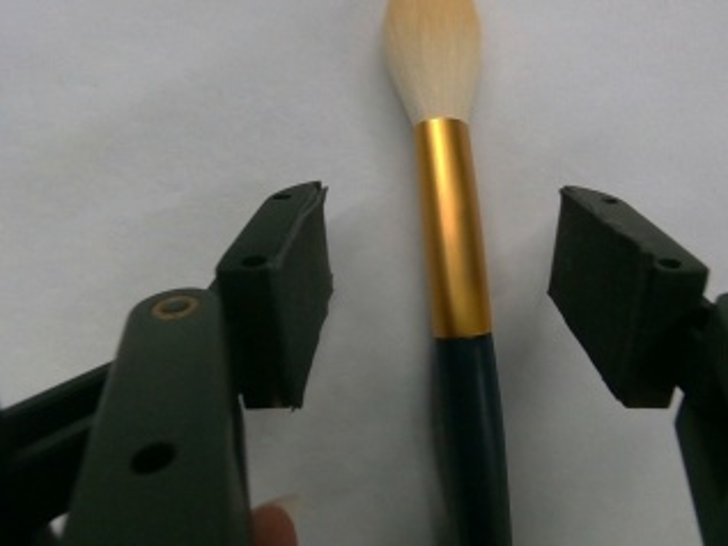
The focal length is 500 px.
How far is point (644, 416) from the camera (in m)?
0.12
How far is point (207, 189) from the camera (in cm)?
11.3
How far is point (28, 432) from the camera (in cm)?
6.2
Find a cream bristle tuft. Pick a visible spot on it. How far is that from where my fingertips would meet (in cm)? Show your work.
Where the fingertips would meet: pixel (435, 249), depth ≈ 10.8 cm
Cream bristle tuft: pixel (432, 26), depth ≈ 10.2 cm
Ahead = object depth − fingertip depth = 10.2 − 10.8 = -0.6 cm
Right of the fingertips ≈ -0.1 cm
Down from the fingertips ≈ -4.6 cm
Straight-line distance = √(ahead² + right² + down²) = √((-0.6)² + (-0.1)² + (-4.6)²) = 4.6 cm
